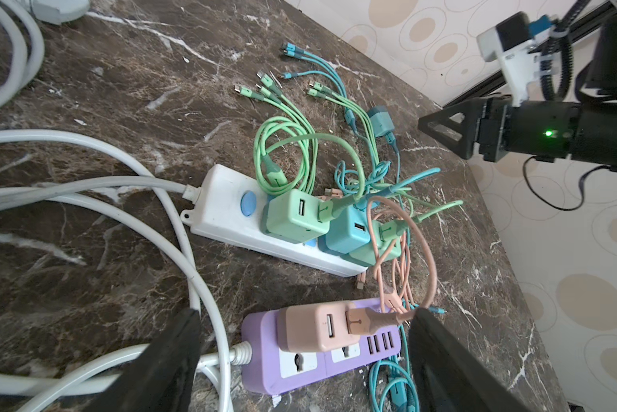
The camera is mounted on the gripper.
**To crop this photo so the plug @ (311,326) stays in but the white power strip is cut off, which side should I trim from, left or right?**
left

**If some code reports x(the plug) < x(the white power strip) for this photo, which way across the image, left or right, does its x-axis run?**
left

